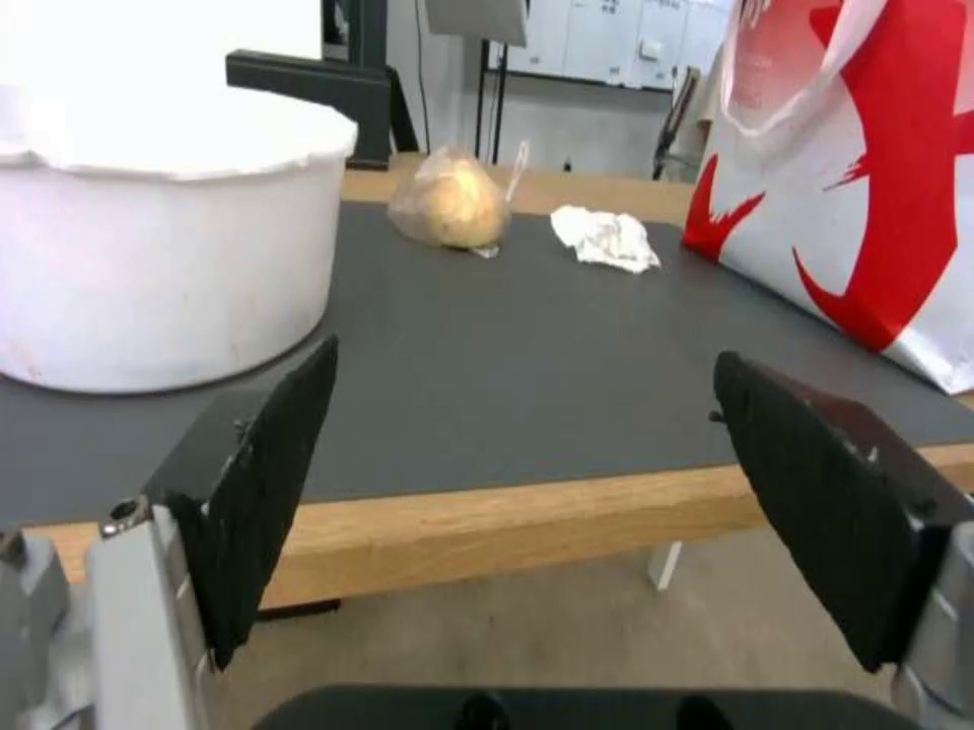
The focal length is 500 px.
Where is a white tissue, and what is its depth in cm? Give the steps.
Pixel: (610, 239)
Opposite edges: (553, 227), (651, 248)
Span in the image = sqrt((651 - 553)**2 + (248 - 227)**2) = 100 px
True span ~ 10.7 cm
Distance = focal length * true span / span in the image = 500 * 10.7 / 100 = 53.5 cm
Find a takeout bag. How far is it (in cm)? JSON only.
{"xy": [833, 196], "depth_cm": 39.0}
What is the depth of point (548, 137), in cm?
329.6
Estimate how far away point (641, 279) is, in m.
0.477
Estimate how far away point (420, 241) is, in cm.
45.7
